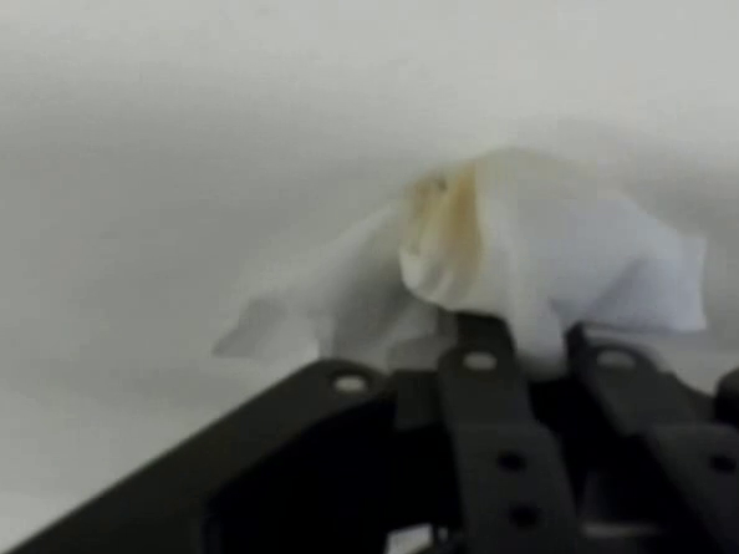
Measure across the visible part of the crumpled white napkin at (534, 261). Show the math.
Physical size ≈ 7.0 cm
Opposite edges: (305, 253), (704, 268)
Apparent size = √((704 - 305)² + (268 - 253)²) = 399 px
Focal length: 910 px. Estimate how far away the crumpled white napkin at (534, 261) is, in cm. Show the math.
Depth = focal length × physical size / apparent size = 910 × 7.0 / 399 = 16.0 cm
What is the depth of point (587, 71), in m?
0.155
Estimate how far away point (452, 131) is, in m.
0.161
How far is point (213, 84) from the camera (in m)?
0.160
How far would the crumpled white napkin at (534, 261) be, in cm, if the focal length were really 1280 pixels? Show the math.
Depth = focal length × physical size / apparent size = 1280 × 7.0 / 399 = 22.5 cm
